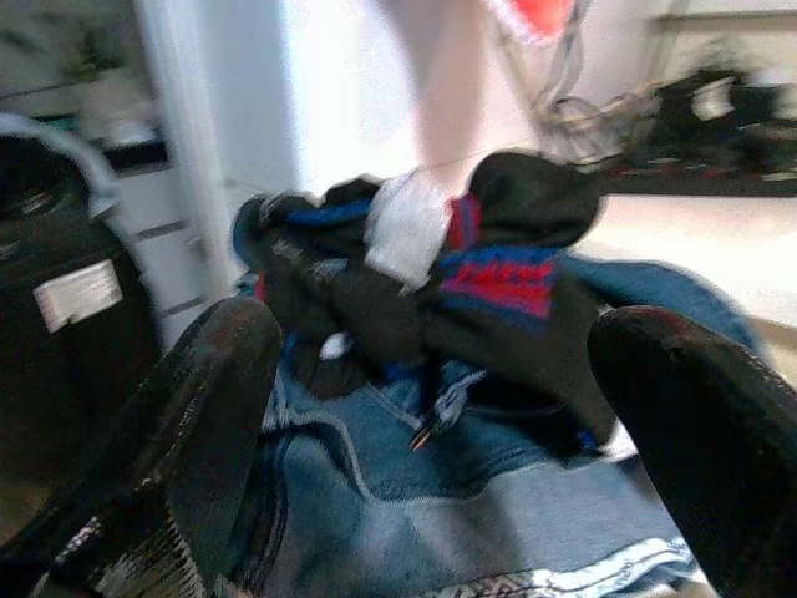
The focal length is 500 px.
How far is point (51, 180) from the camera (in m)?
0.50
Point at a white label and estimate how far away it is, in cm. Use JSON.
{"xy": [81, 293], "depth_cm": 50.1}
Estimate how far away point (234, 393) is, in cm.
7.7
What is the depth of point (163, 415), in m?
0.06
